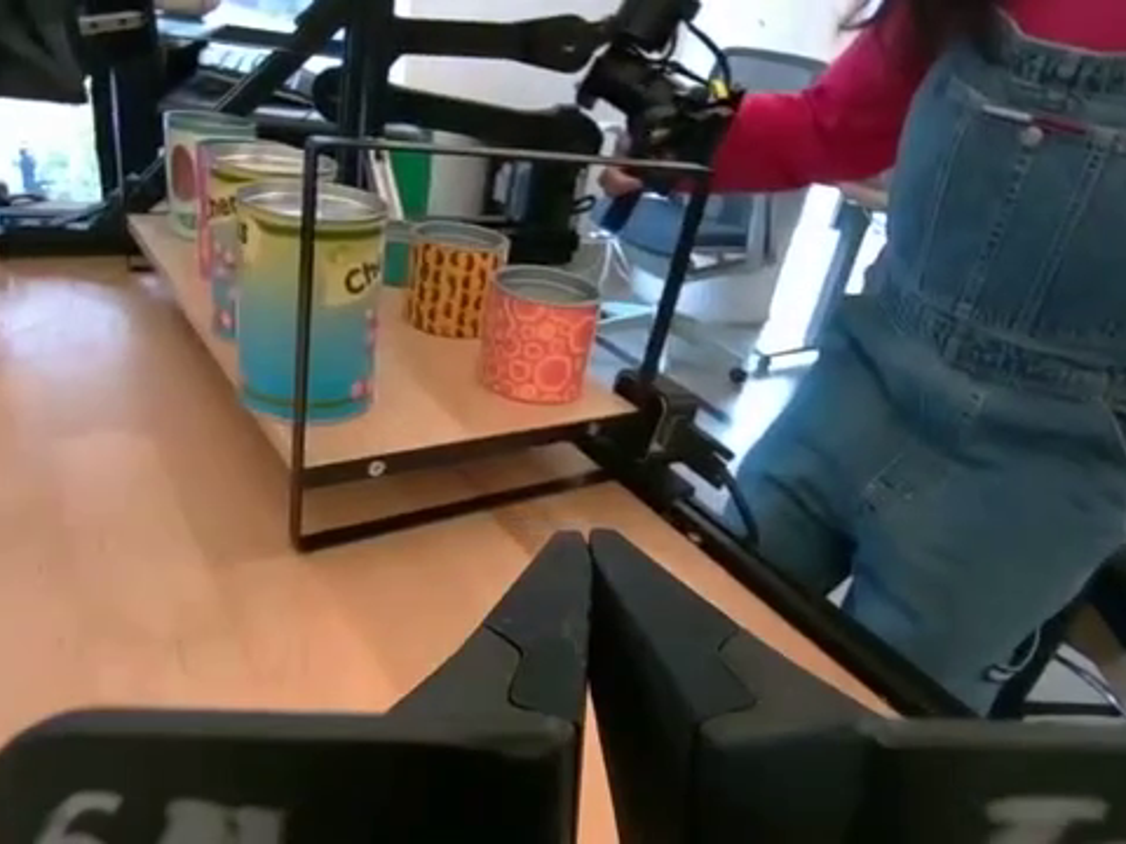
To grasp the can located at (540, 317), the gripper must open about 6cm.
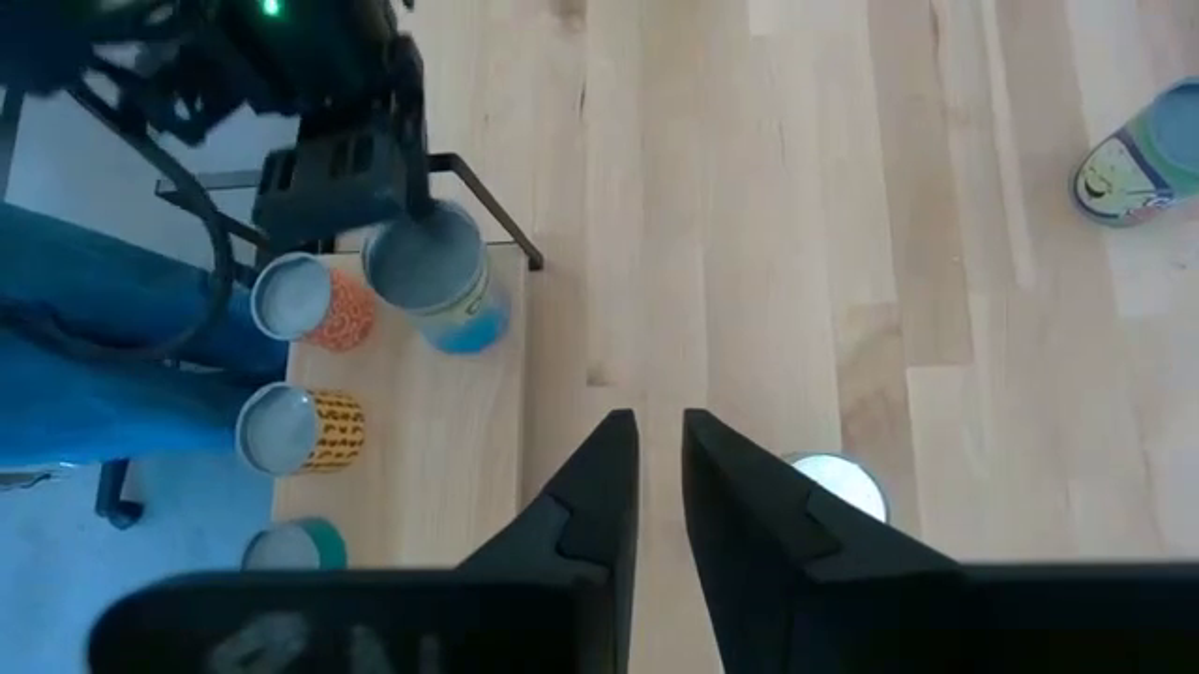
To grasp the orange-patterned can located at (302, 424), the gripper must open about 6cm.
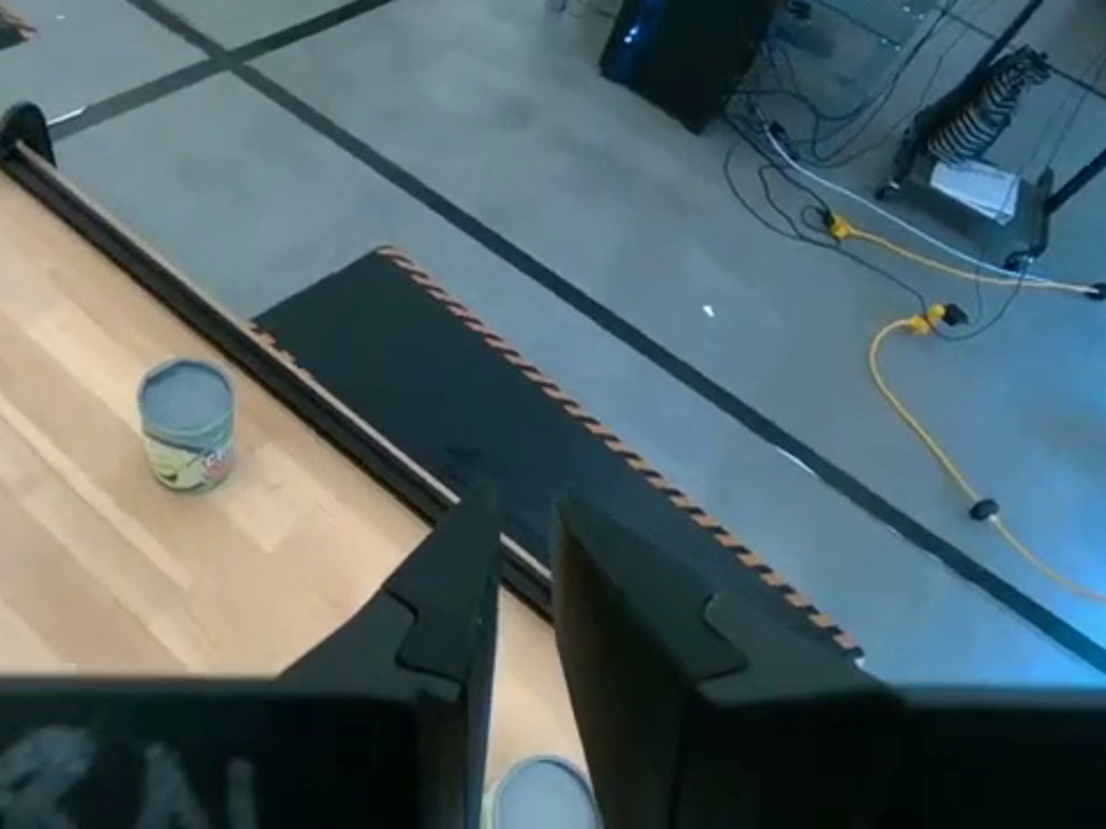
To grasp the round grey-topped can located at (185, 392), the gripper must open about 6cm.
